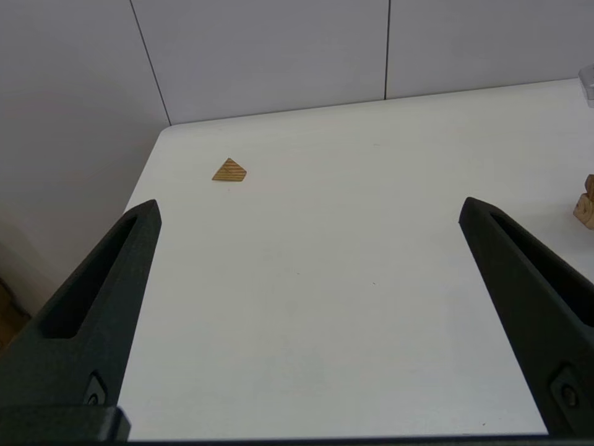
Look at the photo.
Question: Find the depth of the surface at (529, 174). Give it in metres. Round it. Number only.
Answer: 0.53

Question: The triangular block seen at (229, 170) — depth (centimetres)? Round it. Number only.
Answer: 60

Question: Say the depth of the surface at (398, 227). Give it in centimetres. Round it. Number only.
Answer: 47

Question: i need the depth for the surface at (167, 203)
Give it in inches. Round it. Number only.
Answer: 22

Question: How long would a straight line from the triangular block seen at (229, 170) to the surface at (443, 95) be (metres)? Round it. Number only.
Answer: 0.42

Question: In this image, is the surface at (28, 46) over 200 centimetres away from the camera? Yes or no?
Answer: no

